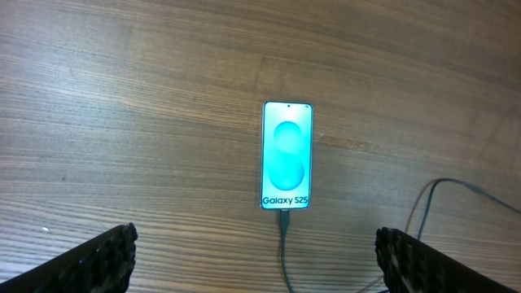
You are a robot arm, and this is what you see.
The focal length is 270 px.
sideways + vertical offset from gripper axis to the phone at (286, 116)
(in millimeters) right 35 mm, down 48 mm
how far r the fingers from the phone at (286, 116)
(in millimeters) 274 mm
